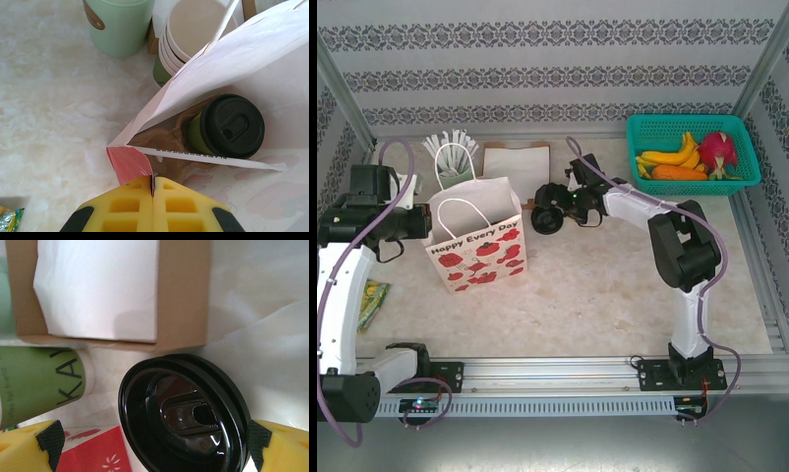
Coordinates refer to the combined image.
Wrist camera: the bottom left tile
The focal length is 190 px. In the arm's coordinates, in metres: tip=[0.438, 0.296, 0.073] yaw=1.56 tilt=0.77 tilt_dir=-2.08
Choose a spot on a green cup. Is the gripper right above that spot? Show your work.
Green cup: at (44, 382)
Going straight down, the gripper lands at: (193, 408)
Offset right in the picture ≈ -0.133 m
Offset up in the picture ≈ 0.004 m
Picture right, in the arm's axes = (cos(yaw), sin(yaw)) = (cos(1.56), sin(1.56)) = (0.011, 1.000)
Picture up, in the arm's axes = (-sin(yaw), cos(yaw)) = (-1.000, 0.011)
Move = offset right × picture right + offset up × picture up = -0.133 × (0.011, 1.000) + 0.004 × (-1.000, 0.011) = (-0.005, -0.133) m
Target = tip + move = (0.438, 0.296) + (-0.005, -0.133) = (0.433, 0.163) m
Length of the move = √((-0.005)² + (-0.133)²) = 0.133 m
Lined up (within 0.02 m)? 0.133 ≥ 0.02, so no
